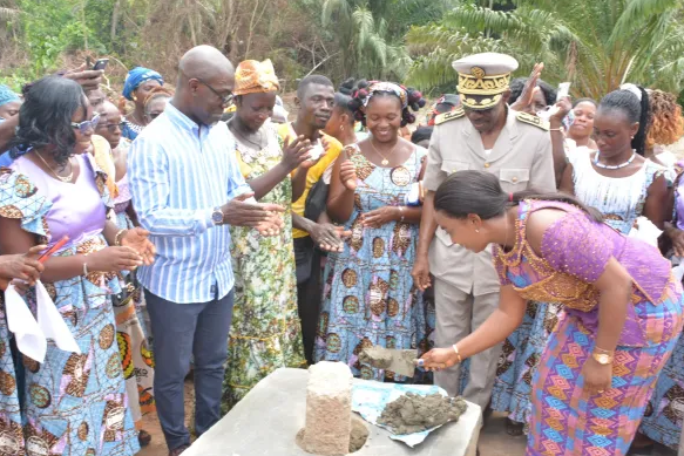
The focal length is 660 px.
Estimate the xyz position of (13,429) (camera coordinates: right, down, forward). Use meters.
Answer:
(-1.51, 0.93, 2.97)

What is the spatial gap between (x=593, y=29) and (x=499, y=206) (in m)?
10.0

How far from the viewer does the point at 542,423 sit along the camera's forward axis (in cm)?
301

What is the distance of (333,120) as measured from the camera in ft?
15.5

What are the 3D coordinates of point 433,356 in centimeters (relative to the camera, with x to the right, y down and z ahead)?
(40, 57, 293)

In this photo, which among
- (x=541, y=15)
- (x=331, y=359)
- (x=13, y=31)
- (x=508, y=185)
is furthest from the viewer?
(x=13, y=31)

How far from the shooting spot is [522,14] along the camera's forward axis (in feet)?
39.8

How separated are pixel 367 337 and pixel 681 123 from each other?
2.65 meters

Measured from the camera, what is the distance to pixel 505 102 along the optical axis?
3.75m

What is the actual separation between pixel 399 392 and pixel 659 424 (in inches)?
67.1

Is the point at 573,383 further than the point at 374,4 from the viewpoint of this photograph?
No

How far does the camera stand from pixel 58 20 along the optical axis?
19.6 m

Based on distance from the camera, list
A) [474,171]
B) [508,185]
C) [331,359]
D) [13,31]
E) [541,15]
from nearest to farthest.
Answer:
[474,171], [508,185], [331,359], [541,15], [13,31]

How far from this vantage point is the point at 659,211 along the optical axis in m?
3.72

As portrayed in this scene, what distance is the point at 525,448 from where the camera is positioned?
3.95 m

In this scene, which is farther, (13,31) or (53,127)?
(13,31)

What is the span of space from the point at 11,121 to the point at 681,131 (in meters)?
4.12

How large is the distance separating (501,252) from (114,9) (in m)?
17.9

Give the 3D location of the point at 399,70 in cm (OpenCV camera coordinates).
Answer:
(149, -409, 1753)

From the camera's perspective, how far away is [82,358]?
3009 mm

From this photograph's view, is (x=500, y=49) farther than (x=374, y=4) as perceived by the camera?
No

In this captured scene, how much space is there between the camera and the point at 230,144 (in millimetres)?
3509

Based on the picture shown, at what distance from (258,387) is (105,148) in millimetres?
1544
